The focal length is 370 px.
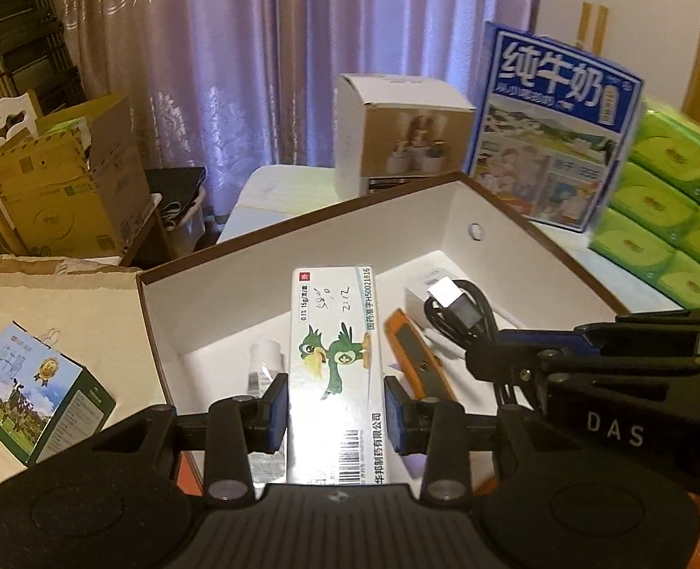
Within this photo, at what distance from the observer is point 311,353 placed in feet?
0.480

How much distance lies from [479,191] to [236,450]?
1.203 feet

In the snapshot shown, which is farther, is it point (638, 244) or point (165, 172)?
point (165, 172)

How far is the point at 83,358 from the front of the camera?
0.618 m

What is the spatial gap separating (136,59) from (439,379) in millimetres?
1564

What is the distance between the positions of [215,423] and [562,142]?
533 mm

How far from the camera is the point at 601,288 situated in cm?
27.7

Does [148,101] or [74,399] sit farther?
[148,101]

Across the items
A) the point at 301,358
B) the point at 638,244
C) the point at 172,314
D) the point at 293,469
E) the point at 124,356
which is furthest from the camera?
the point at 124,356

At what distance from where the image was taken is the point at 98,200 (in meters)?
0.769

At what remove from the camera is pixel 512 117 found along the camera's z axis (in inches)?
16.81

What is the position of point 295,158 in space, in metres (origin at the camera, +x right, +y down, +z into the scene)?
(-0.214, -0.495, 1.397)

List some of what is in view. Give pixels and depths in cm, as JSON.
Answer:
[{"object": "box", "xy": [308, 235], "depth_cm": 32.6}, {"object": "carton", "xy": [333, 355], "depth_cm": 14.6}]

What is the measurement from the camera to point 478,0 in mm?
922

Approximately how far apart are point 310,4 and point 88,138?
0.823 metres

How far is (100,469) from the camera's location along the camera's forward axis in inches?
2.17

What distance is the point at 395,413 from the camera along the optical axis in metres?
0.113

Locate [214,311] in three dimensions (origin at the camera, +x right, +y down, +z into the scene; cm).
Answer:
(-12.3, 2.4, 32.2)
